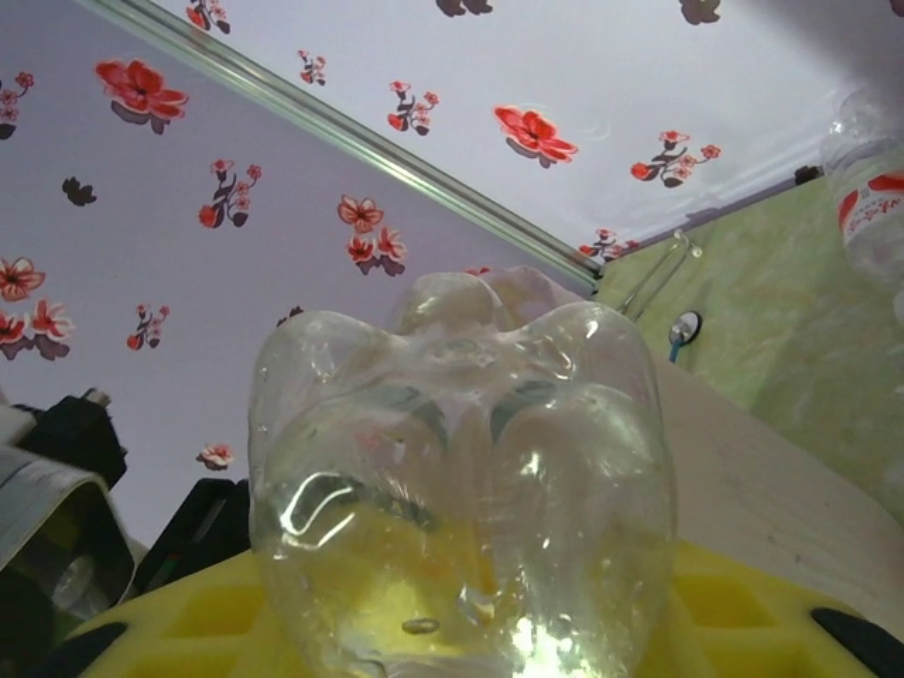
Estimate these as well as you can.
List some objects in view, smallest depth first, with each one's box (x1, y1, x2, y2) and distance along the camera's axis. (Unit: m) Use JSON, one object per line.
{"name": "black plastic part", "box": [133, 479, 250, 593], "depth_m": 0.150}
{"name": "black plastic part", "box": [794, 165, 823, 186], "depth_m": 0.584}
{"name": "metal wall hook", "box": [616, 229, 703, 322], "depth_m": 0.782}

